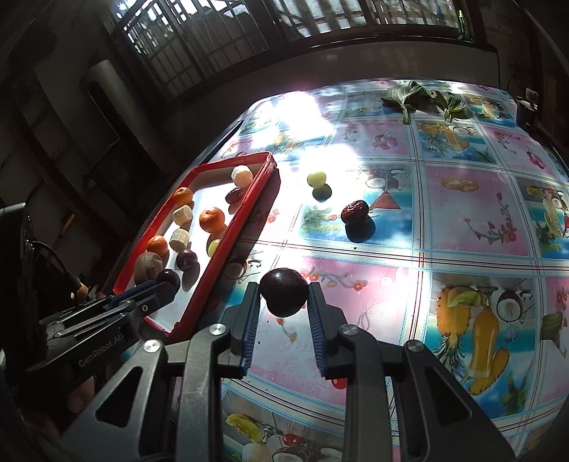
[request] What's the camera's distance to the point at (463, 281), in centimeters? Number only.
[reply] 13.6
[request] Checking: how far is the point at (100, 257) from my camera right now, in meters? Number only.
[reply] 1.434
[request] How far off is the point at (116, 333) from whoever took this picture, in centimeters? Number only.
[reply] 8.3
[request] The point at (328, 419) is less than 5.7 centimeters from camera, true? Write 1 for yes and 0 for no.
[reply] 0
